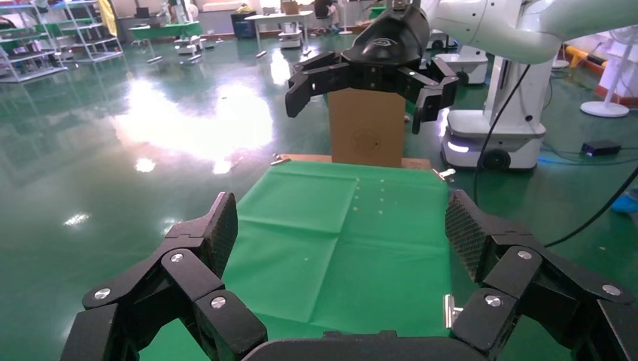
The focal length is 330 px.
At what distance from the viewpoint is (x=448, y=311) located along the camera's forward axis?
0.634m

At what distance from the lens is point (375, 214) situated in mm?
896

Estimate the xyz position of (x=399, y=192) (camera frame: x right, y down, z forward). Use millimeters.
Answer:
(239, 23, 987)

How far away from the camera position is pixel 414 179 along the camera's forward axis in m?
1.045

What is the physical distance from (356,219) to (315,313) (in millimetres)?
306

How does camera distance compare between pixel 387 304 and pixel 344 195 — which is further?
pixel 344 195

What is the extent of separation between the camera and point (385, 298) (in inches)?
26.45

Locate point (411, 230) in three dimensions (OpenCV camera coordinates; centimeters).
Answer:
(23.5, 11.8, 84.1)

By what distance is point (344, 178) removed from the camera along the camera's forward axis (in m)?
1.052

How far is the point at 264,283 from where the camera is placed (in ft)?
2.313

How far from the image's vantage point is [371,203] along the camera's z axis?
940mm

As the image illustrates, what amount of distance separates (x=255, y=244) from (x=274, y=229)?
6.5cm

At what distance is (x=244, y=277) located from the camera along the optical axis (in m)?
0.715

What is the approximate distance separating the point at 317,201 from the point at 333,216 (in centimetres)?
8.0

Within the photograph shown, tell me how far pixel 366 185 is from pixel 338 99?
75.2 cm

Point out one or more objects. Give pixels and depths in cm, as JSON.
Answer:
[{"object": "plain brown cardboard box", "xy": [367, 140], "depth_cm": 174.0}]

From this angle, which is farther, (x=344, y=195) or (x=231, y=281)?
(x=344, y=195)

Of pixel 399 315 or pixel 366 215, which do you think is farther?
pixel 366 215
